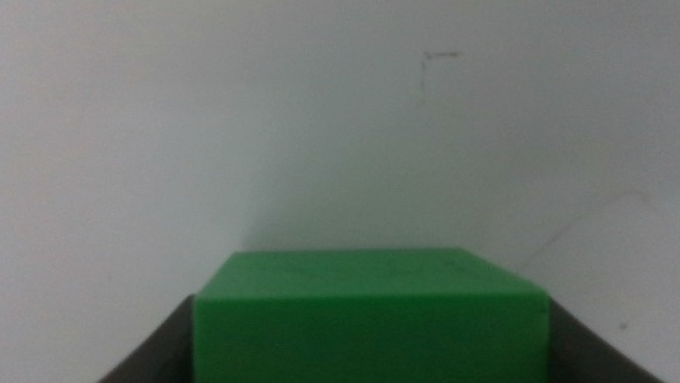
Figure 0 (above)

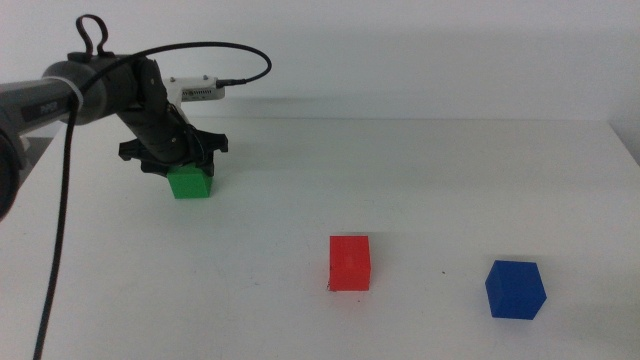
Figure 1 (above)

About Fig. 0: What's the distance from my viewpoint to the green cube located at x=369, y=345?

9.6 cm

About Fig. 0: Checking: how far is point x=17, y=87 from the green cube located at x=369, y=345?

10.8 cm

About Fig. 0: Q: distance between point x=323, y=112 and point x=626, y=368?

9.0 cm

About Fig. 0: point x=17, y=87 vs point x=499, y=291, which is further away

Point x=17, y=87

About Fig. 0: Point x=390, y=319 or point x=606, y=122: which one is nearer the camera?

Point x=390, y=319

